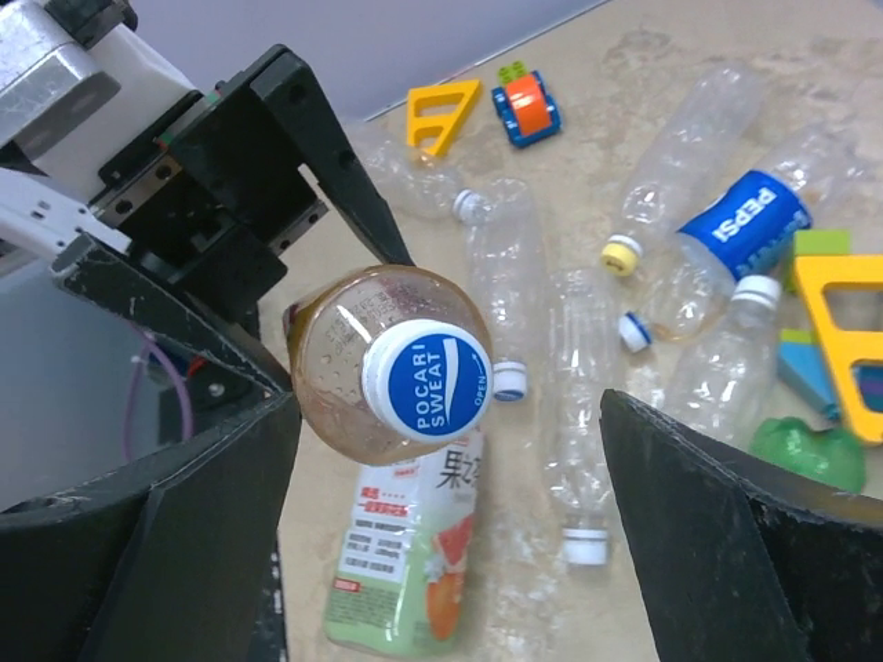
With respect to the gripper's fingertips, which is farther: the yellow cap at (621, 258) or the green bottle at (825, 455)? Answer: the yellow cap
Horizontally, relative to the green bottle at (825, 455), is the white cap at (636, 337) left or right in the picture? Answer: left
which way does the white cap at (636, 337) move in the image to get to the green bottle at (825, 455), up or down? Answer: down
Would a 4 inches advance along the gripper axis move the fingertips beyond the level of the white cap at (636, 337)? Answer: no
